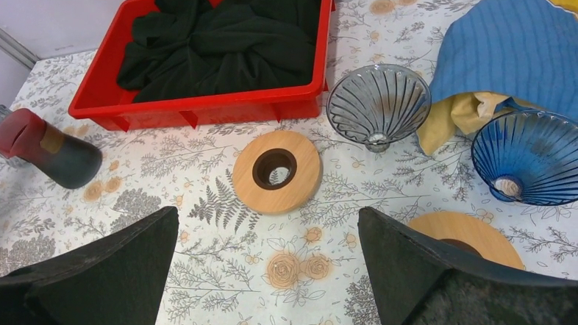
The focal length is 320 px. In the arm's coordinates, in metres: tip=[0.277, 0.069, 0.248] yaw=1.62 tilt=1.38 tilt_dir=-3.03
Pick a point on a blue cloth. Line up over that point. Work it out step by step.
Blue cloth: pixel (514, 46)
Spot straight below the gripper: (339, 290)
Gap right in the image ≈ 0.218 m
Gap up in the image ≈ 0.226 m
Image right, in the arm's axes = (cos(yaw), sin(yaw)) = (cos(1.62), sin(1.62)) = (-0.049, 0.999)
Image up, in the arm's axes = (-sin(yaw), cos(yaw)) = (-0.999, -0.049)
Move = gap right * image right + gap up * image up = 0.218 * (-0.049, 0.999) + 0.226 * (-0.999, -0.049) = (-0.236, 0.207) m
Goal = tip + move = (0.277, 0.069) + (-0.236, 0.207) = (0.041, 0.276) m
Distance to move = sqrt((-0.236)^2 + 0.207^2) = 0.314 m
Lined up before moving (within 0.02 m)? 0.314 >= 0.02, so no
